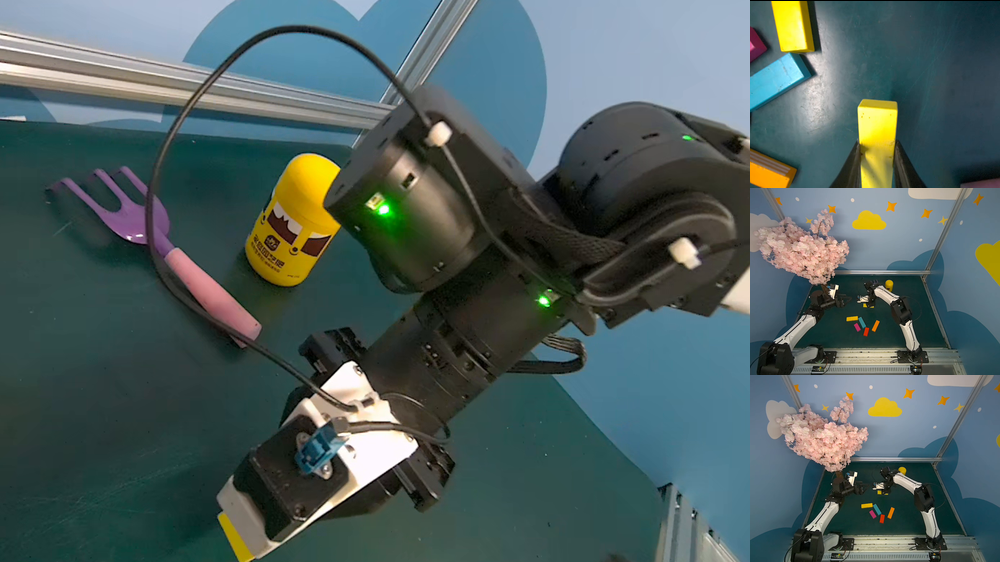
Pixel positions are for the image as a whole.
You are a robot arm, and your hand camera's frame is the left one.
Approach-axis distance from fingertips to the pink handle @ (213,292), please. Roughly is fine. approx. 29 cm
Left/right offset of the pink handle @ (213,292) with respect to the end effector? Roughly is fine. left by 12 cm
